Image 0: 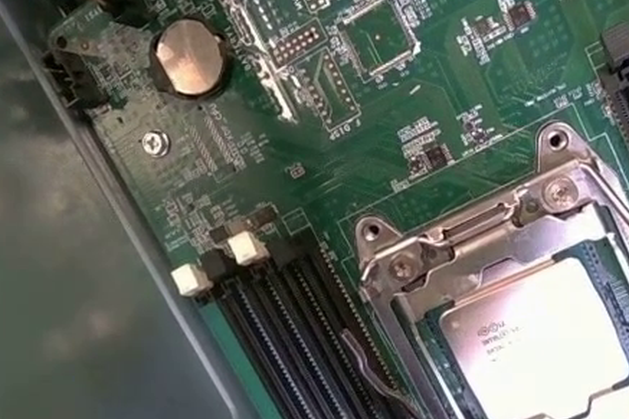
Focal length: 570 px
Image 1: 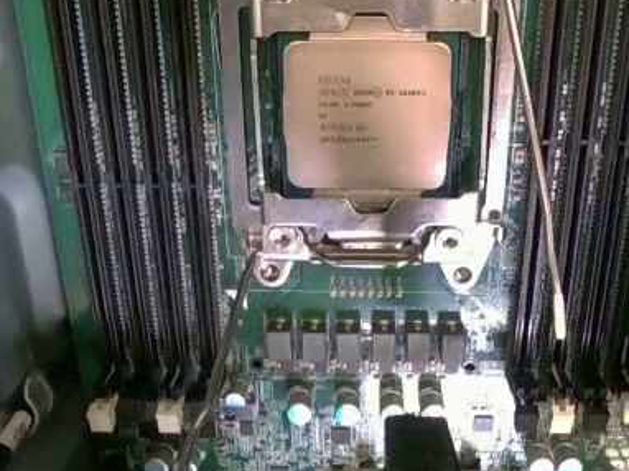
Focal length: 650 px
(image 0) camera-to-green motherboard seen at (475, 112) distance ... 6.0 inches
